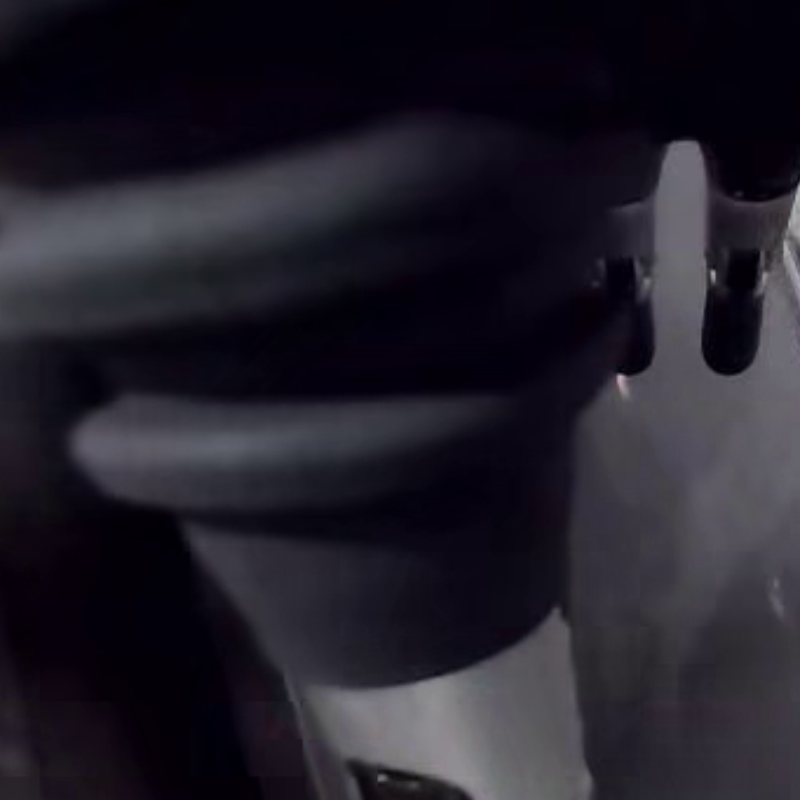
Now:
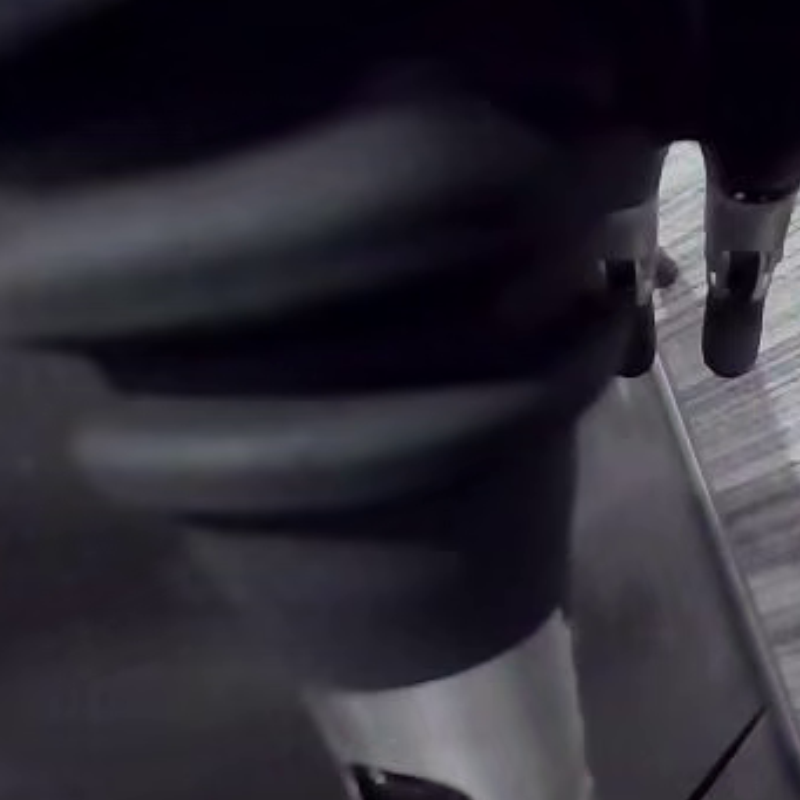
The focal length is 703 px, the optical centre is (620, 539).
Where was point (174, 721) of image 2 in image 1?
hidden
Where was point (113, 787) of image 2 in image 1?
hidden
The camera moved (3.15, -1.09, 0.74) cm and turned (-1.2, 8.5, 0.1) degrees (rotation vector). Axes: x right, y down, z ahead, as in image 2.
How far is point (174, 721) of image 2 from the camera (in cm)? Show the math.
Same point in image 1: hidden, so can't triangulate
Depth ≈ 12.9 cm
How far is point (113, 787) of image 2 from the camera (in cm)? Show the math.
Same point in image 1: hidden, so can't triangulate
Depth ≈ 11.6 cm
